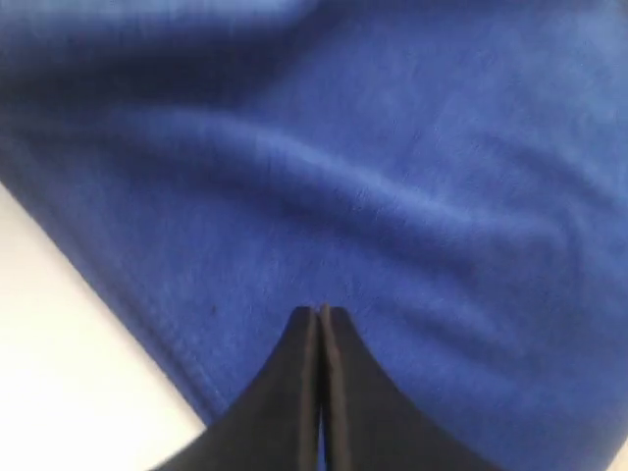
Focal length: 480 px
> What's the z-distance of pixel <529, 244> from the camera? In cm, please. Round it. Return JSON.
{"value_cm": 22}
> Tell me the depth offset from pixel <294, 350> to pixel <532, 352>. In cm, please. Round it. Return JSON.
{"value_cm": 12}
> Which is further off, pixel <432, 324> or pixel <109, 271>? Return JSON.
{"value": "pixel <432, 324>"}
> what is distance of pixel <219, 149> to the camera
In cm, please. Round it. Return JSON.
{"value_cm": 18}
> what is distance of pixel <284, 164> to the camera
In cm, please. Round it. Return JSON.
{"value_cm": 19}
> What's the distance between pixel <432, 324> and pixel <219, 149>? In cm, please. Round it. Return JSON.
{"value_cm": 11}
